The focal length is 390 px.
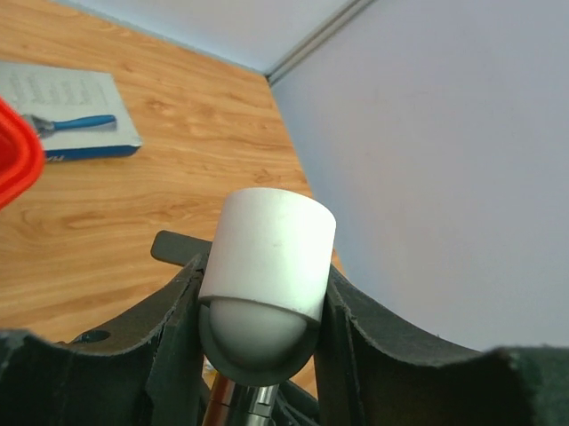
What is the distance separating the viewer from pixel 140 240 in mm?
483

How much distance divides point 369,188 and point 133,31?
21.90 inches

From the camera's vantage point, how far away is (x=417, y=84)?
791mm

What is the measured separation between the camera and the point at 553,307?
2.210ft

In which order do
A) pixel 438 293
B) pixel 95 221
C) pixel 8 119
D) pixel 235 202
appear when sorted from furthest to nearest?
pixel 438 293 > pixel 95 221 > pixel 8 119 > pixel 235 202

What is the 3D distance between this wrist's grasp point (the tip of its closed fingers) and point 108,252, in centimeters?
35.5

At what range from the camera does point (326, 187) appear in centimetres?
92.1

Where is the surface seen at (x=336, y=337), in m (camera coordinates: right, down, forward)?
(0.012, 0.028, 0.087)

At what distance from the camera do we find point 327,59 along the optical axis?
905 mm

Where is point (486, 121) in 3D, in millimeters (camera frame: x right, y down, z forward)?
(369, -169, 721)

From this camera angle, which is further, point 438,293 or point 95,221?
point 438,293

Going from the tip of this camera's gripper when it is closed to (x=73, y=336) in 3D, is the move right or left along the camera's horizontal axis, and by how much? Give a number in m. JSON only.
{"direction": "left", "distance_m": 0.205}

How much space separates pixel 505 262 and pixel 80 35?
0.801 m

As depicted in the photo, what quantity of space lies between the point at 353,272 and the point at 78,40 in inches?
27.30

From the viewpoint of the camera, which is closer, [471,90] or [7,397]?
[7,397]

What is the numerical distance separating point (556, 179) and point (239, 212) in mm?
727

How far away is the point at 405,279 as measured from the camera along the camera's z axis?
32.31 inches

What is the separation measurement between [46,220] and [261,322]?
0.392 metres

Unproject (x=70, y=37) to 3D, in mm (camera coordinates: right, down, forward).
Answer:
(-306, -251, 531)

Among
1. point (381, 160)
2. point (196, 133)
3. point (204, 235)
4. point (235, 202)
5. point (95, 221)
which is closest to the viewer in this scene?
point (235, 202)

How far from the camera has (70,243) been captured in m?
0.412

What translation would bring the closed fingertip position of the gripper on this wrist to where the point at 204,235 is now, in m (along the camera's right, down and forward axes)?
(-0.110, 0.015, 0.423)

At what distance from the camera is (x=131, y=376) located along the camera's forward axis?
47 millimetres

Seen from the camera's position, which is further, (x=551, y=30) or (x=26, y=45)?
(x=551, y=30)

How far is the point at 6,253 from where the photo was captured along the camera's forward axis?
1.181 ft

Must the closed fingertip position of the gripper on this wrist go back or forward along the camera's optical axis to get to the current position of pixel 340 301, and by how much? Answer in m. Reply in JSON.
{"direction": "back", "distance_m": 0.051}

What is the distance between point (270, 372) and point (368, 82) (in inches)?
32.69
